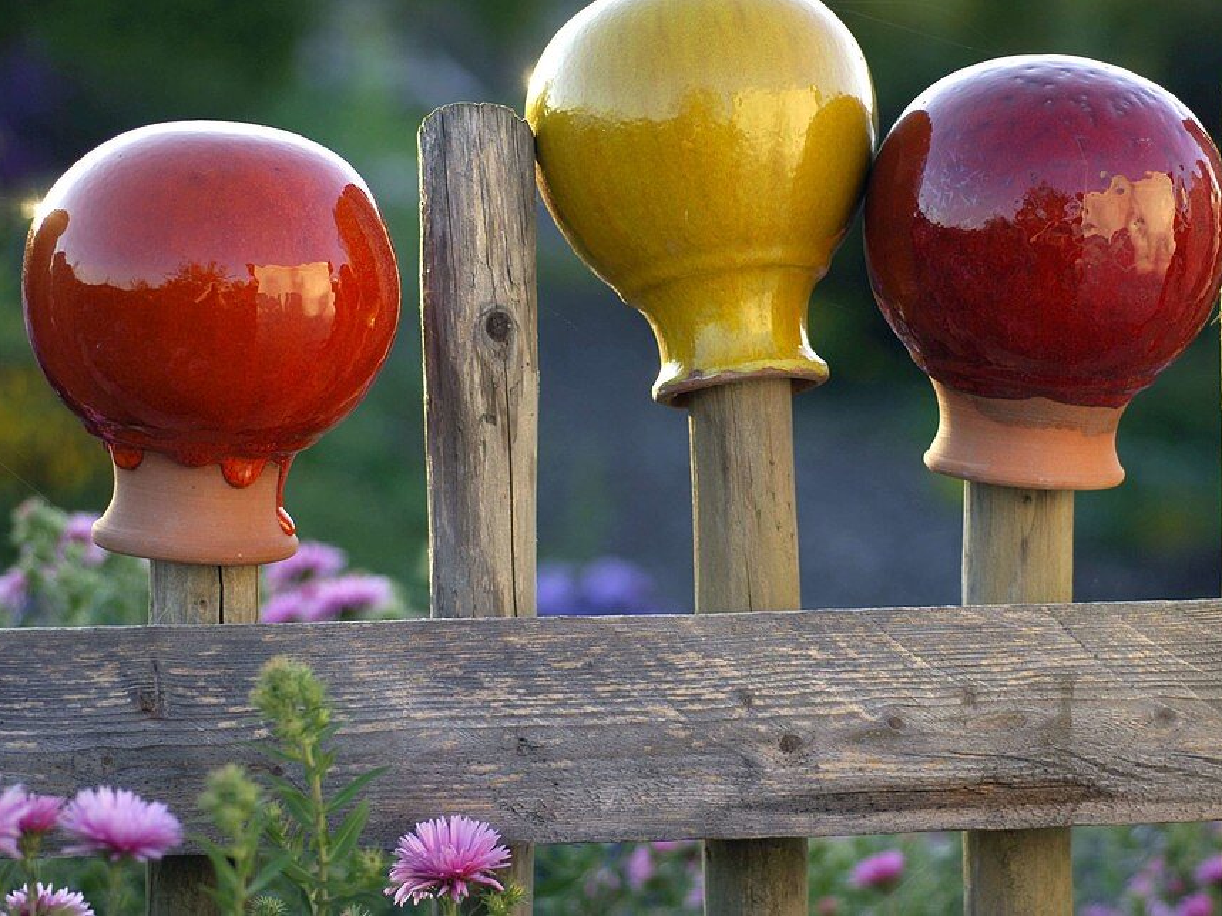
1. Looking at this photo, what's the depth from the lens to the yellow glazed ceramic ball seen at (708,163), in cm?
94.1
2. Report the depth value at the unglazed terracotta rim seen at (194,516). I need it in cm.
93.1
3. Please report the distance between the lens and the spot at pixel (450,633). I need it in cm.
93.5
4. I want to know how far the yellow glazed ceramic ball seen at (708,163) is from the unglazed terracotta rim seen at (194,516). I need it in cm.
25.1
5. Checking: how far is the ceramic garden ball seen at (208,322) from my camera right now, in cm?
90.1
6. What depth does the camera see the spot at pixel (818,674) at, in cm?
94.2
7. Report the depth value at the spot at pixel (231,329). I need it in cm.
90.4
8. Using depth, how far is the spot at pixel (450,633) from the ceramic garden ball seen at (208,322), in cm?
15.7
